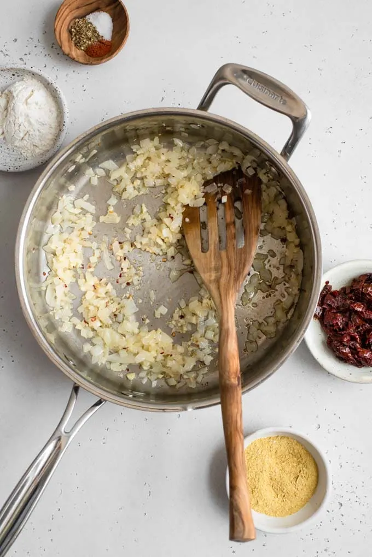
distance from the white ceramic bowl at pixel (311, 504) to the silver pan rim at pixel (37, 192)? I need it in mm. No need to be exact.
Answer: approximately 385 millimeters
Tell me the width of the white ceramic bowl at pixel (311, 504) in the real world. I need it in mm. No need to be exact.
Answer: approximately 97 millimeters
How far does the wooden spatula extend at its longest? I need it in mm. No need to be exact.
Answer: approximately 331 millimeters
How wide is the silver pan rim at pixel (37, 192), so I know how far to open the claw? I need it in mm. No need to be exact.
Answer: approximately 264 millimeters
